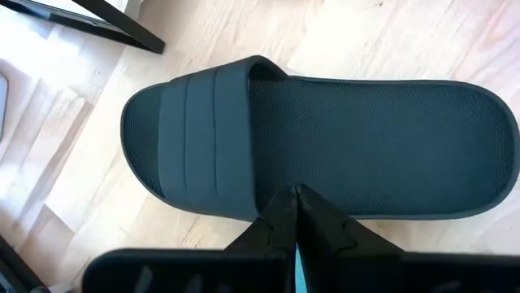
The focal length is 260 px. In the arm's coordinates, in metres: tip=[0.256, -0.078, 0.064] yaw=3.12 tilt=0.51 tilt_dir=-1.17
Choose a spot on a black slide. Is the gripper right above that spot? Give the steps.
Black slide: pixel (401, 146)
Spot straight below the gripper: (300, 189)
Error right in the picture ≈ 0.056 m
Error up in the picture ≈ 0.023 m
Picture right, in the arm's axes = (cos(yaw), sin(yaw)) = (cos(3.12), sin(3.12)) = (-1.000, 0.022)
Picture up, in the arm's axes = (-sin(yaw), cos(yaw)) = (-0.022, -1.000)
Move = error right · picture right + error up · picture up = 0.056 · (-1.000, 0.022) + 0.023 · (-0.022, -1.000) = (-0.057, -0.022) m
Goal = tip + move = (0.256, -0.078) + (-0.057, -0.022) = (0.199, -0.100) m
Distance to move = √((-0.057)² + (-0.022)²) = 0.061 m
Lined up (within 0.02 m)? 0.061 ≥ 0.02, so no
